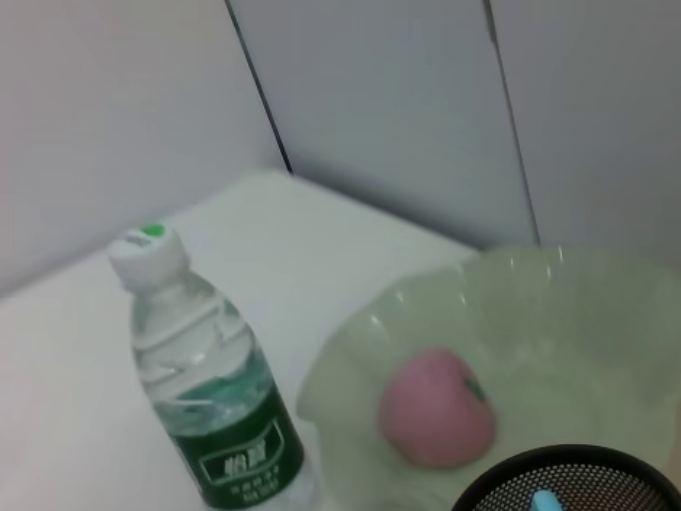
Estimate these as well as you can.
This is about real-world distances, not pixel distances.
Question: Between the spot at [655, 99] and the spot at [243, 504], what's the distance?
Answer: Estimated: 30.0 centimetres.

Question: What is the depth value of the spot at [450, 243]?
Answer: Roughly 68.9 centimetres.

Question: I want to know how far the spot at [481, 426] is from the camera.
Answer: Approximately 46.4 centimetres.

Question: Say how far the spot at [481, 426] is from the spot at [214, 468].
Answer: That's roughly 14.0 centimetres.

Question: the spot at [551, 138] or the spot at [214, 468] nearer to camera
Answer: The spot at [214, 468] is the nearer one.

